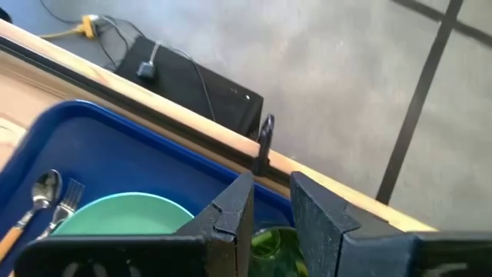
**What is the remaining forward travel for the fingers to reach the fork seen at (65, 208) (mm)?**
about 215 mm

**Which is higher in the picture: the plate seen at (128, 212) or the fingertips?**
the fingertips

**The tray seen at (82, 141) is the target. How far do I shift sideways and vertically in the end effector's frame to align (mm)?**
left 277 mm / down 86 mm

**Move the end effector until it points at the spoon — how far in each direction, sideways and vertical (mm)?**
left 313 mm / down 141 mm

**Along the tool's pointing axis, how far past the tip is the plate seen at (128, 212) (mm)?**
about 210 mm

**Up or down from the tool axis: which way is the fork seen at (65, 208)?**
down

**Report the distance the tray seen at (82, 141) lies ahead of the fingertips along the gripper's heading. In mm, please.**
about 269 mm

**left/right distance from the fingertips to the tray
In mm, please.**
left 277 mm

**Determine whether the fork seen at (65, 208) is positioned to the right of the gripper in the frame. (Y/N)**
N

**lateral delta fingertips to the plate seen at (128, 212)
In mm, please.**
left 192 mm

